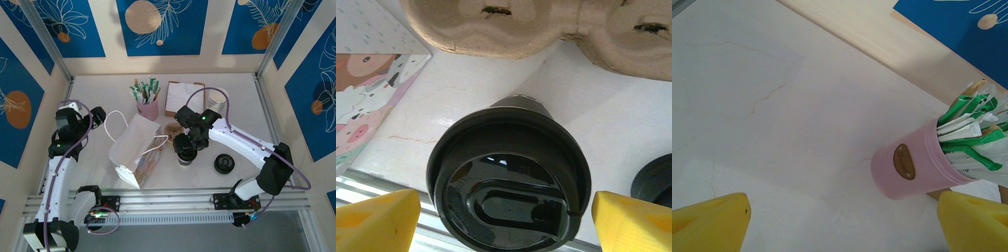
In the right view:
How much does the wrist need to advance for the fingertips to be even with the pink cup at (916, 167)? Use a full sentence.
To be level with the pink cup at (916, 167), the gripper must still advance 18.0 centimeters.
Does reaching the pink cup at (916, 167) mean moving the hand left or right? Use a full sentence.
Relative to my fingers, the pink cup at (916, 167) is on my right.
